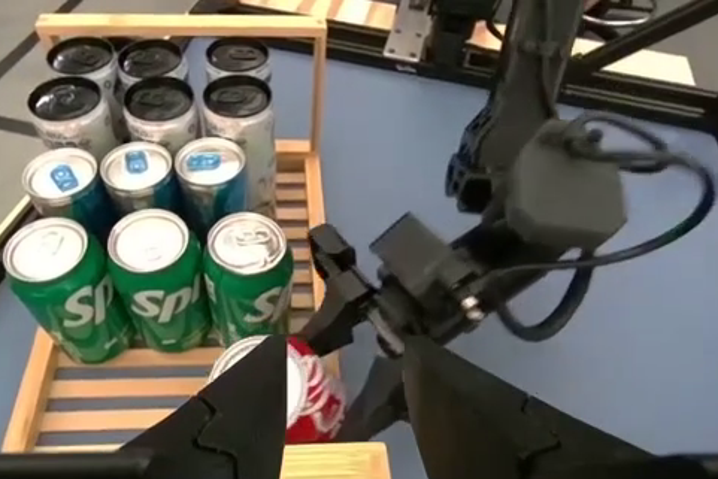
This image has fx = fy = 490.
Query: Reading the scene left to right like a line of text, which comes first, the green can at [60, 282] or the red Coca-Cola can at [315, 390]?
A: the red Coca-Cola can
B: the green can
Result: B
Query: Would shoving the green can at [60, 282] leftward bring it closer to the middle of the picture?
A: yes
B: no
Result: B
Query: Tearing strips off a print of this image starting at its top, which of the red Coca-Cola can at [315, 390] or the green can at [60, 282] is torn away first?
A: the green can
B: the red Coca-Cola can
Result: A
